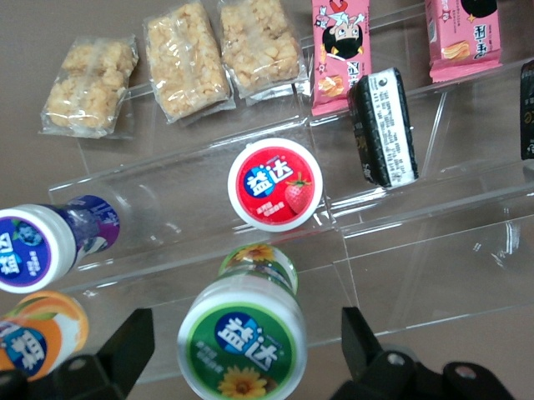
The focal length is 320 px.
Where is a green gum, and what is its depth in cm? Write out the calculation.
Pixel: (241, 338)
Edge pixels: (182, 322), (304, 322)
Span in pixels = 304 - 182 = 122 px
Physical span ≈ 5.0 cm
Depth = focal length · physical span / span in pixels = 320 · 5.0 / 122 = 13.1 cm
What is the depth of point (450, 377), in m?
0.089
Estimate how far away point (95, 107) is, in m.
0.298
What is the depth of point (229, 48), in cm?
30.1
